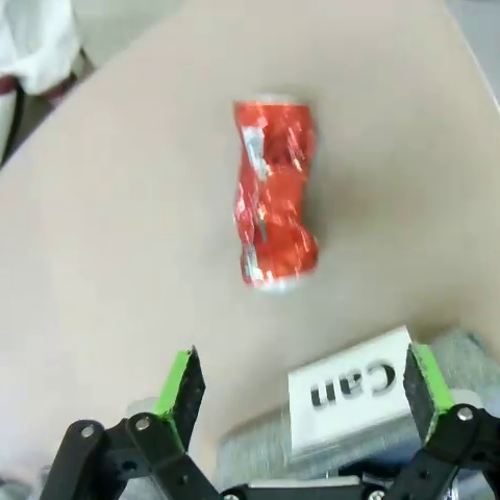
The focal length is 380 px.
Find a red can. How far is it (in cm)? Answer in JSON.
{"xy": [272, 194], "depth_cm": 24.0}
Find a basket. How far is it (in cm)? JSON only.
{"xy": [378, 391], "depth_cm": 27.0}
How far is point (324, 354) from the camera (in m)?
0.314
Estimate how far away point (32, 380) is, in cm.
36.3
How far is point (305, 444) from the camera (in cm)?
26.6
